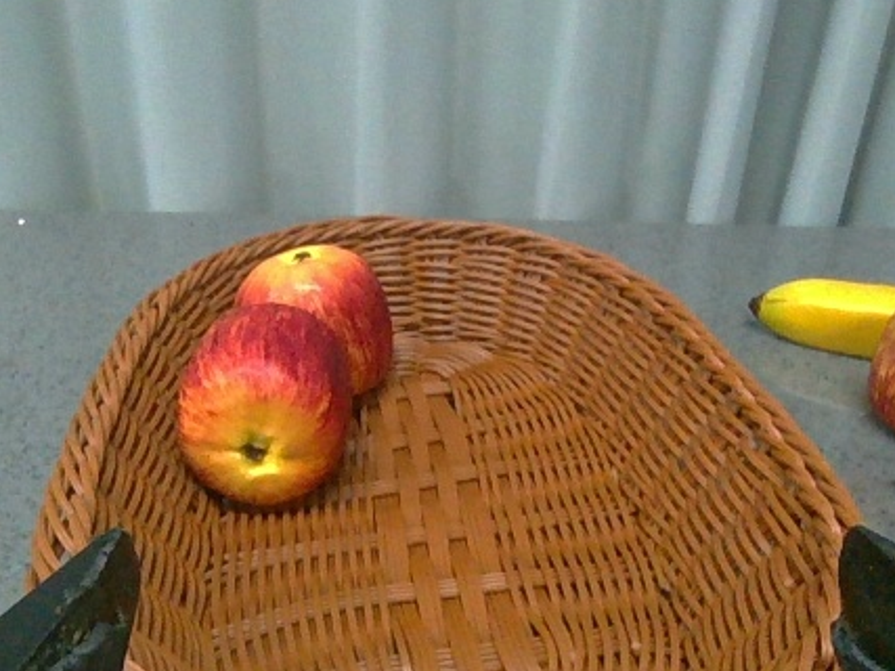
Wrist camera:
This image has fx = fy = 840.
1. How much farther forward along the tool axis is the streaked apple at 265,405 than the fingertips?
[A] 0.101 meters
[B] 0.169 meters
[B] 0.169 meters
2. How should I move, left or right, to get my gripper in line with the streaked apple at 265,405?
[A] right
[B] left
[B] left
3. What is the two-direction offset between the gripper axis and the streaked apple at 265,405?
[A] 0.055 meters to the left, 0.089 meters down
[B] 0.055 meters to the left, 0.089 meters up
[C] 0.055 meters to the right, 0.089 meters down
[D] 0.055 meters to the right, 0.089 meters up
[A] 0.055 meters to the left, 0.089 meters down
